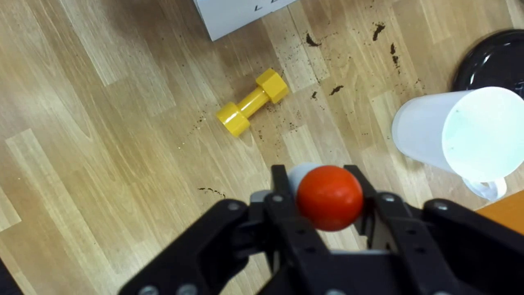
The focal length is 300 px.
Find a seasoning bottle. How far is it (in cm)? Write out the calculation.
Location: (329, 198)
Edges: (317, 164), (341, 229)
Span in the image = √((341 - 317)² + (229 - 164)²) = 69 px
True span ≈ 3.2 cm
Depth = focal length × true span / span in the image = 300 × 3.2 / 69 = 13.9 cm
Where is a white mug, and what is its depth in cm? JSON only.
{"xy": [427, 129], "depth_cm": 25.2}
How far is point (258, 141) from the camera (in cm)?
30.3
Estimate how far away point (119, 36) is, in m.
0.28
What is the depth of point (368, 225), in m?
0.14
